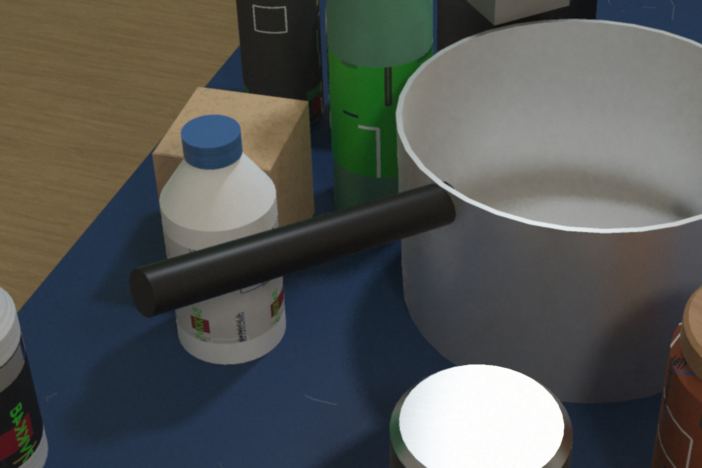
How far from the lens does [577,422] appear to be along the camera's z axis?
2.320ft

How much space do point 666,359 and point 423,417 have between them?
197mm

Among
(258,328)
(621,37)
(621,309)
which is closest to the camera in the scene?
(621,309)

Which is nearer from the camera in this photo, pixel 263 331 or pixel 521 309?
pixel 521 309

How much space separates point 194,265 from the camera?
0.593 metres

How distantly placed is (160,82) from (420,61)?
1573mm

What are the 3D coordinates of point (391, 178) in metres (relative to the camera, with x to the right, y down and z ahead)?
(0.024, -0.033, 0.811)

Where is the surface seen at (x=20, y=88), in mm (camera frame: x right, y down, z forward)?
(-549, -242, 2295)

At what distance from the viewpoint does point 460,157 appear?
2.717 ft

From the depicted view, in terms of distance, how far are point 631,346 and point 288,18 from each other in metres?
0.314

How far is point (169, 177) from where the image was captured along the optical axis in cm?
77.1

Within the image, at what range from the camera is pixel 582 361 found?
698mm

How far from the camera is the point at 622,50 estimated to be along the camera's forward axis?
2.631ft

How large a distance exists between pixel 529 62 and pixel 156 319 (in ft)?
0.863

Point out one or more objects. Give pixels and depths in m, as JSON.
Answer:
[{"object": "pot", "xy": [532, 157], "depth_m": 0.853}]

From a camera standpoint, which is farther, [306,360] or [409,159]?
[306,360]

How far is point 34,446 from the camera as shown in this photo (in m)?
0.680

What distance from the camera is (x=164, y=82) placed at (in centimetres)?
229.7
